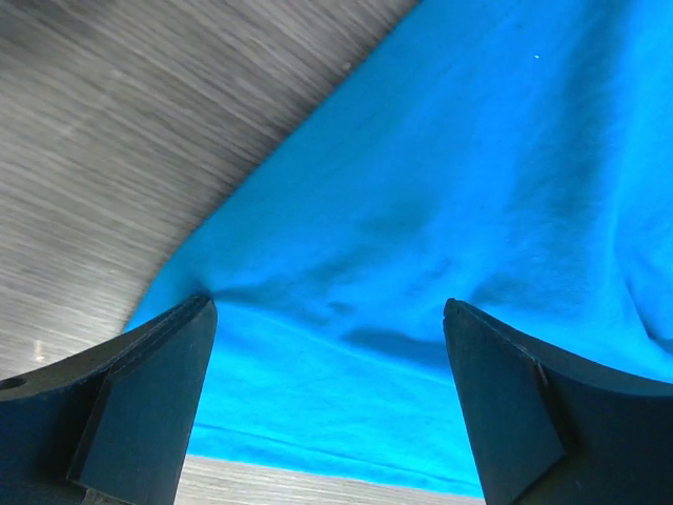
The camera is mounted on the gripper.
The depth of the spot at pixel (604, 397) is 6.1 cm.
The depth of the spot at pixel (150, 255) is 13.8 cm.
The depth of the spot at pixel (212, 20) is 10.6 cm.
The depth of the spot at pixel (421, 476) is 26.6 cm.
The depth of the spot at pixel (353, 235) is 15.2 cm.
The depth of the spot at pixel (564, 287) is 18.7 cm.
